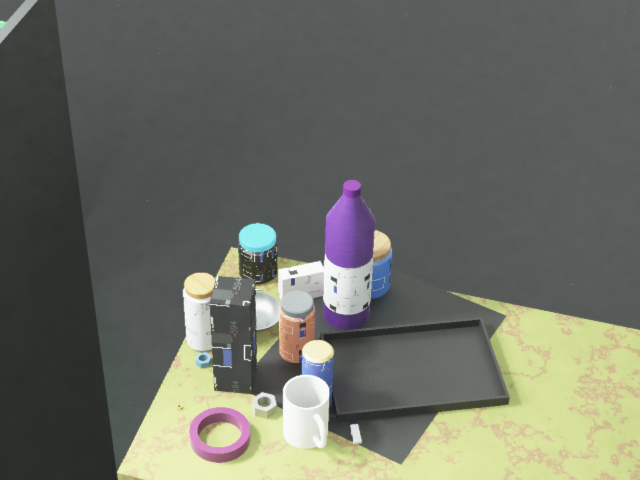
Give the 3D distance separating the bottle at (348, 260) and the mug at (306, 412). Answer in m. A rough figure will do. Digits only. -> 0.3
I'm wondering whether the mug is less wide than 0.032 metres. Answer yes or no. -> No
